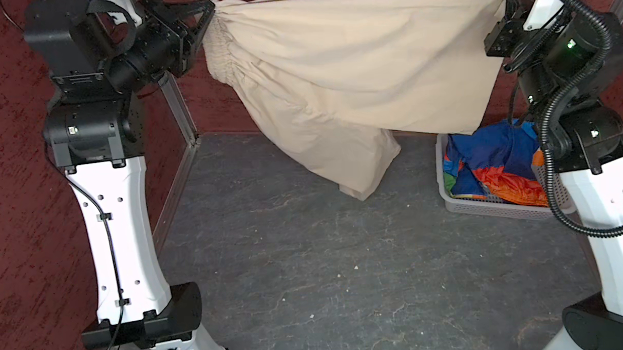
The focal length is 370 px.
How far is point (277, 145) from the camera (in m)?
0.801
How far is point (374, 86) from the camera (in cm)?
68.5
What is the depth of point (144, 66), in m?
0.451
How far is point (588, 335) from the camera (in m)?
0.488
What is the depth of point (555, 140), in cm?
42.8
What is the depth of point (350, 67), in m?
0.636
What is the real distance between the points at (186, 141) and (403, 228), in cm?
78.9
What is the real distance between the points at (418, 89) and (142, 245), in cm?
51.8
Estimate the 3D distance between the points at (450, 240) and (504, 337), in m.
0.259
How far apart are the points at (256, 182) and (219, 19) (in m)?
0.620
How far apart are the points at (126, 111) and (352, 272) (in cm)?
66.8
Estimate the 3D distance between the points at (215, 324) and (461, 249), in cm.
63.2
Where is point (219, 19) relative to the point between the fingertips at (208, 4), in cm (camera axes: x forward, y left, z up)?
2.2, -0.8, -1.2
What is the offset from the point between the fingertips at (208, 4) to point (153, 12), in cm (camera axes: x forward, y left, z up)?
-8.9, 3.2, -4.8
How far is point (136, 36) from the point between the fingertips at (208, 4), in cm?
12.3
